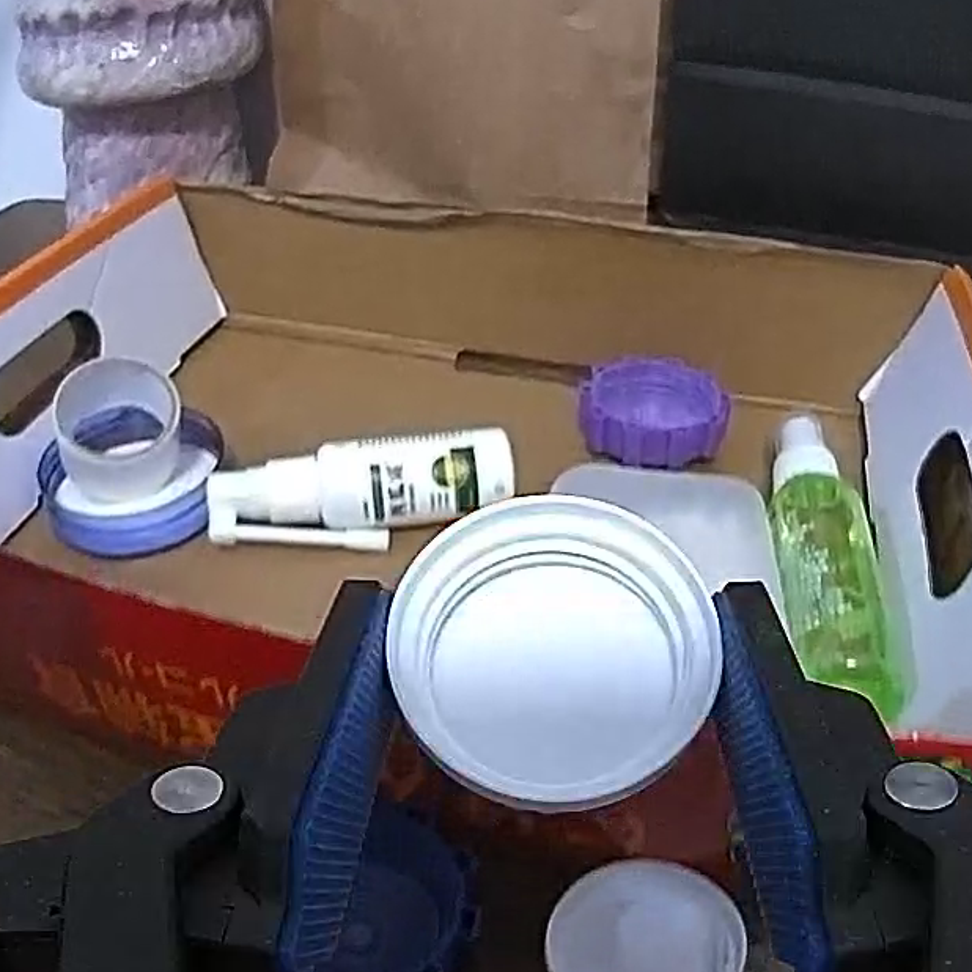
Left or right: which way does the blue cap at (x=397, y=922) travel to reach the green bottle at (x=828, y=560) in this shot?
Right.
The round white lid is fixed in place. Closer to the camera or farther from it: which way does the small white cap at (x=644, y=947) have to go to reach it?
Closer.
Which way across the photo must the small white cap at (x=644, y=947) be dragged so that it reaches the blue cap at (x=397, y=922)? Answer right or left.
Left.
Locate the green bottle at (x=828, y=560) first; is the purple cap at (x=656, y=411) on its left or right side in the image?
Left.
